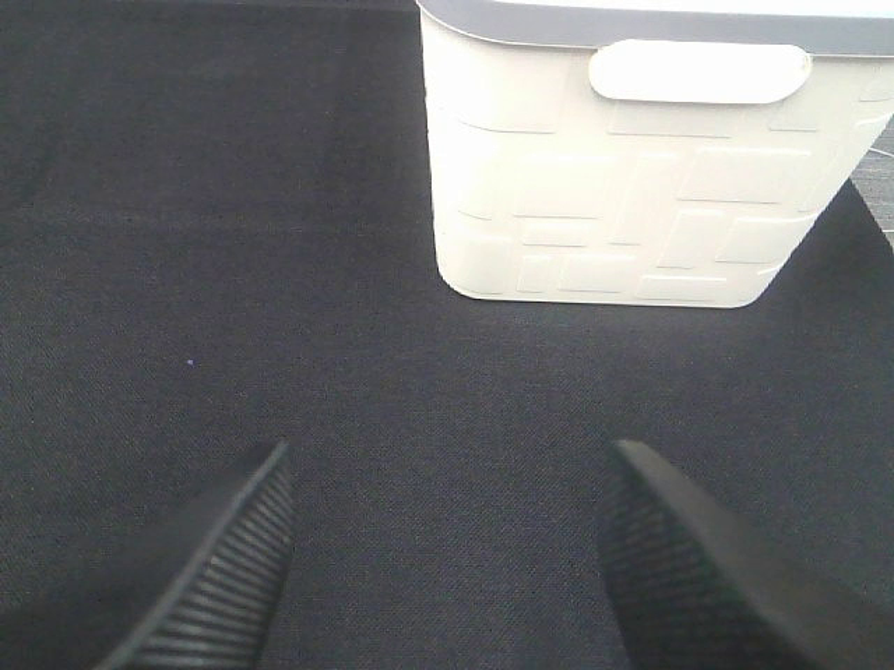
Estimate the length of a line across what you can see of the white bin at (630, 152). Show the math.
Real size: about 21.0 cm
Edge pixels: (429, 154), (865, 154)
Apparent size = 865 - 429 = 436 px
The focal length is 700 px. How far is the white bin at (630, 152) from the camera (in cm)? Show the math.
Depth = focal length * real size / apparent size = 700 * 21.0 / 436 = 33.7 cm
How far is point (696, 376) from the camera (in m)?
0.416
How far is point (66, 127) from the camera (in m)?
0.542
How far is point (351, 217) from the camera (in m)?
0.492
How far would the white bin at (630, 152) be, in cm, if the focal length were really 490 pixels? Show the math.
Depth = focal length * real size / apparent size = 490 * 21.0 / 436 = 23.6 cm
